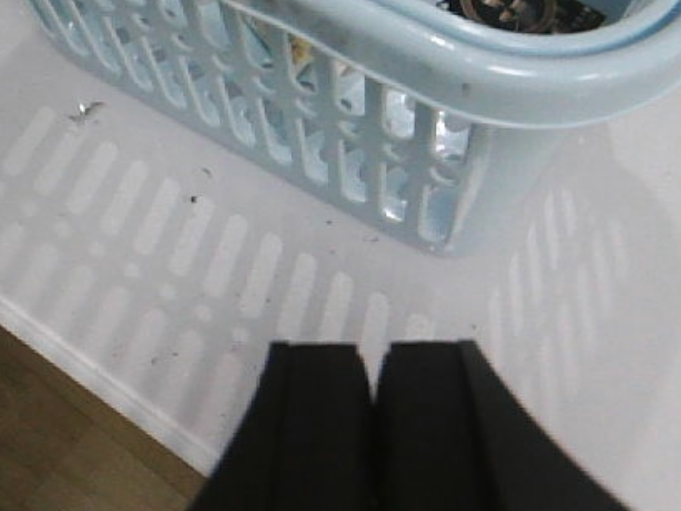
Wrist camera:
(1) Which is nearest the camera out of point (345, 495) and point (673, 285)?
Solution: point (345, 495)
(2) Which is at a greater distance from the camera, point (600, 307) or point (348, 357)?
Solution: point (600, 307)
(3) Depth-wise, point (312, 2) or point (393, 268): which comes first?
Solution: point (312, 2)
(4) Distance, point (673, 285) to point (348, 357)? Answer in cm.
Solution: 30.4 cm
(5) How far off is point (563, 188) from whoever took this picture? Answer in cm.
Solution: 39.6 cm
